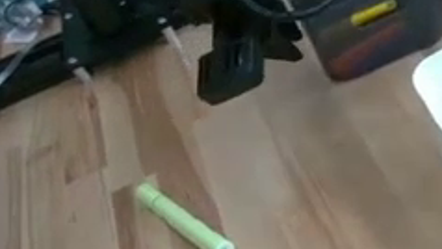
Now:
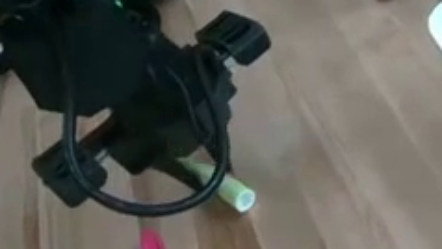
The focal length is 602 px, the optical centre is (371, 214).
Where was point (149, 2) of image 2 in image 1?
[139, 49]
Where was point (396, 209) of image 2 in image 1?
out of view
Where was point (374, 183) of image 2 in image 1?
[358, 231]
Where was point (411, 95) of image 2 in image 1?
[395, 145]
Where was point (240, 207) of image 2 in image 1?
out of view
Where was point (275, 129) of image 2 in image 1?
[261, 175]
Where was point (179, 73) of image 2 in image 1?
moved
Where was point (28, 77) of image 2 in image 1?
moved
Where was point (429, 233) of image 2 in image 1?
out of view
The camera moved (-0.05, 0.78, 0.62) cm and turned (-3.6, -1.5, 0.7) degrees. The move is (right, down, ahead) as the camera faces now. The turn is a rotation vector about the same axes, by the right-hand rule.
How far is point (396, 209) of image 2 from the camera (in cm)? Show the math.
In image 1: out of view, so can't triangulate
Estimated depth ≈ 42.3 cm
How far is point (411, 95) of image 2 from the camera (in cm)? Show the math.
In image 1: (395, 145)
Lens distortion: small
Without the rotation = (395, 145) rotated by (3.6, 1.5, -0.7) degrees = (410, 106)
Parallax in y = 106 - 95 = 11 px
Pixels from centre = 106 - 214 = -108 px
Depth = (focal length · move down - pixels from centre · move ahead) / parallax = (602 · 0.78 - (-108) · 0.62) / 11 = (469.56 - (-66.96)) / 11 = 536.52 / 11 = 48.8 cm
